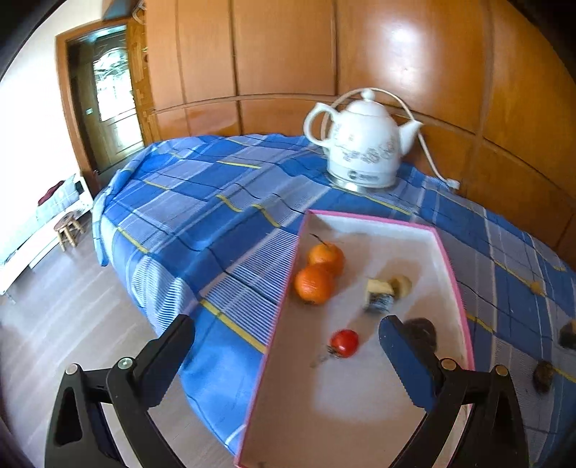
Q: What gripper opening do I need for the orange near (313, 282)? Measure in inches.
A: 1.5
Q: Camera distance of the white kettle? Measure in inches.
A: 13.2
Q: Estimate the distance from the camera to the orange near (313, 282). Measure in inches.
A: 7.9
Q: please estimate depth for the tray
Measure in inches.
A: 5.5
